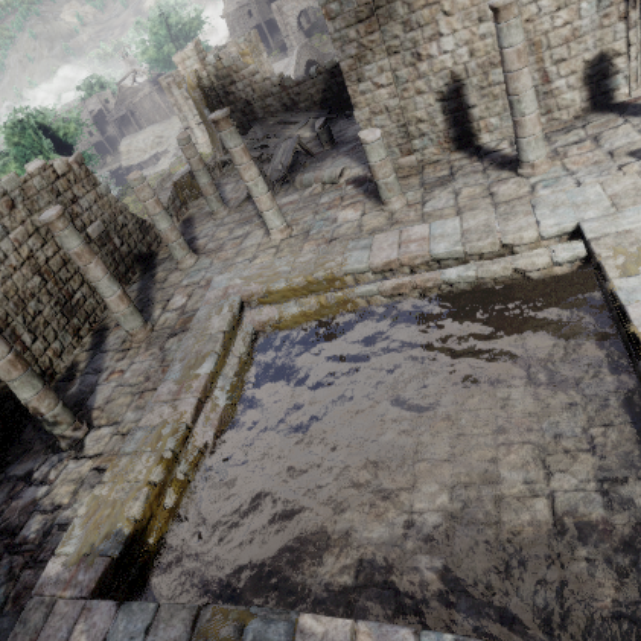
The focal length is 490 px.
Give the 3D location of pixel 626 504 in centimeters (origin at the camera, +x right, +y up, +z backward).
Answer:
(345, -207, -595)

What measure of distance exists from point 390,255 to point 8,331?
389 inches

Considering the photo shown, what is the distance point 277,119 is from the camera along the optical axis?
2410 cm

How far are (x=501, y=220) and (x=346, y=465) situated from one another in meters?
6.05

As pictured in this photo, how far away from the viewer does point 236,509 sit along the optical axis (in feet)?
26.1

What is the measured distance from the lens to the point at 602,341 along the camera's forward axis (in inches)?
307

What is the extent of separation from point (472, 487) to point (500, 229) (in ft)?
18.1

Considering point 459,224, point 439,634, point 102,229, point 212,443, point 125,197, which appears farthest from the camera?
point 125,197

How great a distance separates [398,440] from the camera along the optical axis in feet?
25.4

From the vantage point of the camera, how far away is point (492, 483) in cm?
668

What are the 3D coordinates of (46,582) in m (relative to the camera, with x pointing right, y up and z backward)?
(-4.24, -4.01, -7.43)

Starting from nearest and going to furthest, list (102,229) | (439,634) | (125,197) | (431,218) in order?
(439,634) → (431,218) → (102,229) → (125,197)

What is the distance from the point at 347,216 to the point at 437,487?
8833 mm

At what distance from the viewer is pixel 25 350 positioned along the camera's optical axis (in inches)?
492

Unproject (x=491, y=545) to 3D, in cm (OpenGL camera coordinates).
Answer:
(199, -264, -609)

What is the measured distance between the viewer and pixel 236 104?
24.4 metres

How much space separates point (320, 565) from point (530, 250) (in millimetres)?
7063

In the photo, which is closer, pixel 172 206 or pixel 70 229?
pixel 70 229

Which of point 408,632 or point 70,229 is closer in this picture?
point 408,632

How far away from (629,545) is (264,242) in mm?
11524

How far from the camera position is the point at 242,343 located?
11528 millimetres

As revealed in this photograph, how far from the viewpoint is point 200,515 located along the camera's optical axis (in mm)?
8150

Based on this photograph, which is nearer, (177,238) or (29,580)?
(29,580)
